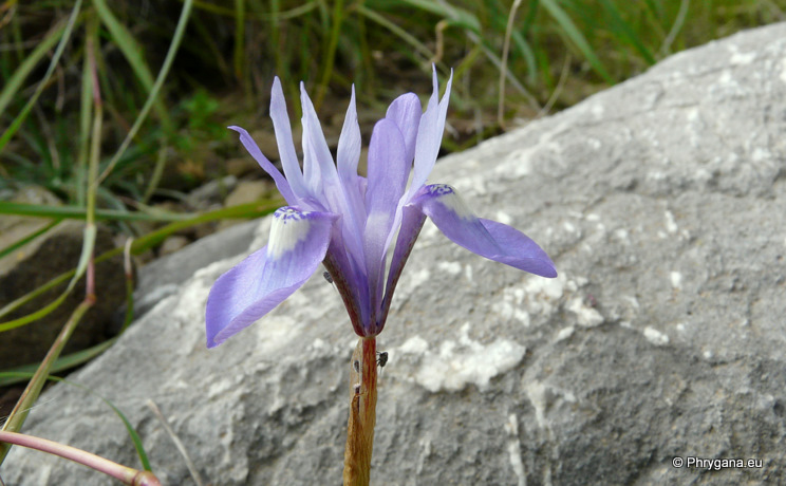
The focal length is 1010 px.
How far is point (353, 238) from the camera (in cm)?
16.8
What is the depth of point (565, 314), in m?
0.236
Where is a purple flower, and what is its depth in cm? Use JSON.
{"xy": [355, 217], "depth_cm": 16.9}
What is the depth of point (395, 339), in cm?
24.1
